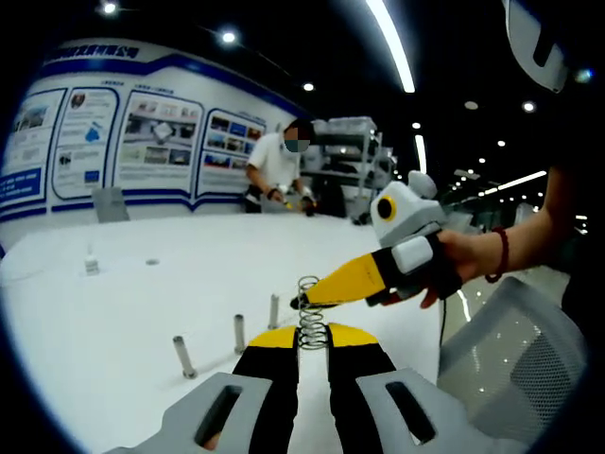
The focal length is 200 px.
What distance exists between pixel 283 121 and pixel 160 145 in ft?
6.477

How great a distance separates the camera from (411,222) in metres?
0.179

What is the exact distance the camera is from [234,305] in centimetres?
31.8

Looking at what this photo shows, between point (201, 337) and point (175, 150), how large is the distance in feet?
7.175

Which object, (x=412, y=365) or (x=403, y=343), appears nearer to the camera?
(x=412, y=365)

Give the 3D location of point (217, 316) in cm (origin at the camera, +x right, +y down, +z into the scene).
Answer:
(-14.1, 13.4, 27.6)

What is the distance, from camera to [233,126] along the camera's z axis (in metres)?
2.192

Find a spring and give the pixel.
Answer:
[311, 317]

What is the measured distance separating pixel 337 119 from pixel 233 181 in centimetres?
163.7

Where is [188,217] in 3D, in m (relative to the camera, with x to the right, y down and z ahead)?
(-0.672, -0.083, 1.001)

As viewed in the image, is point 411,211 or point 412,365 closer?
point 411,211

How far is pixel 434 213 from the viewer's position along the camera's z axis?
17.4 cm

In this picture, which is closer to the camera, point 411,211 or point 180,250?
point 411,211

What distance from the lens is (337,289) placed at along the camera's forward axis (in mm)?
119

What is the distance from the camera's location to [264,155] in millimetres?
1485

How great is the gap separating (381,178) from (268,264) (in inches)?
137.96

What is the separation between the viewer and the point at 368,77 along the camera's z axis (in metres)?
2.367

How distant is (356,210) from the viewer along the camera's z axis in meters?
2.363
